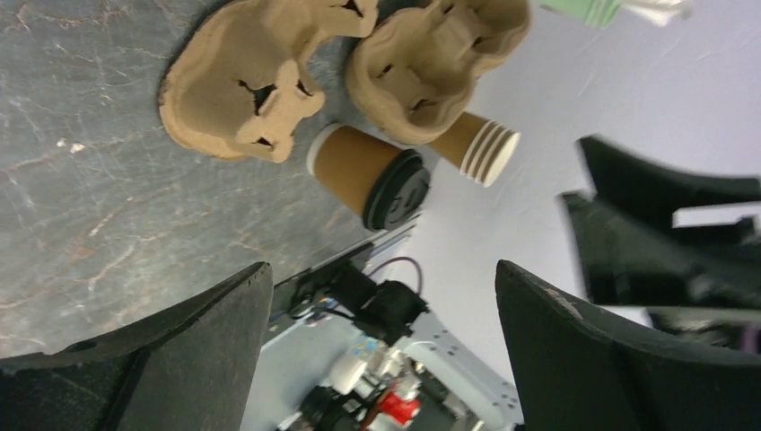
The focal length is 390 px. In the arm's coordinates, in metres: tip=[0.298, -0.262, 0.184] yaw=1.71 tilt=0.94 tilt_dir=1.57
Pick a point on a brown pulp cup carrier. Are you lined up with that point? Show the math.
Brown pulp cup carrier: pixel (239, 93)
Where the gripper would land if lowered straight down: (120, 90)
Gap right in the picture ~ 0.047 m
Gap up in the picture ~ -0.018 m
Picture right, in the arm's axes = (cos(yaw), sin(yaw)) = (cos(1.71), sin(1.71)) = (-0.139, 0.990)
Picture up, in the arm's axes = (-sin(yaw), cos(yaw)) = (-0.990, -0.139)
Move = gap right * picture right + gap up * picture up = 0.047 * (-0.139, 0.990) + (-0.018) * (-0.990, -0.139) = (0.011, 0.049) m
Target = tip + move = (0.298, -0.262) + (0.011, 0.049) = (0.309, -0.213) m
Length of the move = sqrt(0.011**2 + 0.049**2) = 0.050 m
Lined up (within 0.02 m)? 0.050 >= 0.02, so no
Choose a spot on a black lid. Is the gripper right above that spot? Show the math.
Black lid: pixel (400, 189)
Where the gripper would land if lowered straight down: (120, 90)
Gap right in the picture ~ 0.124 m
Gap up in the picture ~ -0.141 m
Picture right, in the arm's axes = (cos(yaw), sin(yaw)) = (cos(1.71), sin(1.71)) = (-0.139, 0.990)
Picture up, in the arm's axes = (-sin(yaw), cos(yaw)) = (-0.990, -0.139)
Move = gap right * picture right + gap up * picture up = 0.124 * (-0.139, 0.990) + (-0.141) * (-0.990, -0.139) = (0.122, 0.142) m
Target = tip + move = (0.298, -0.262) + (0.122, 0.142) = (0.420, -0.120) m
Length of the move = sqrt(0.122**2 + 0.142**2) = 0.187 m
Lined up (within 0.02 m)? 0.187 >= 0.02, so no
